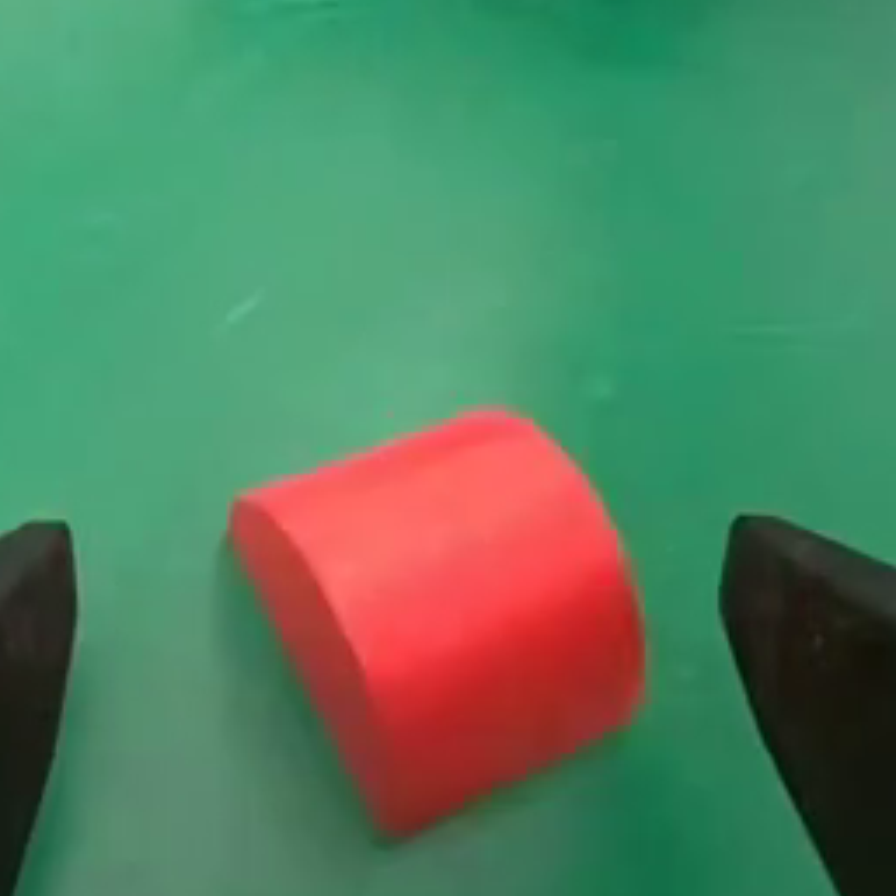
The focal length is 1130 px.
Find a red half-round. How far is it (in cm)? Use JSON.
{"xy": [444, 608], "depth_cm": 10.3}
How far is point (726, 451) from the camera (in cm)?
14.2
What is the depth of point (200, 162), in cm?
16.2
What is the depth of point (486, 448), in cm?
11.4
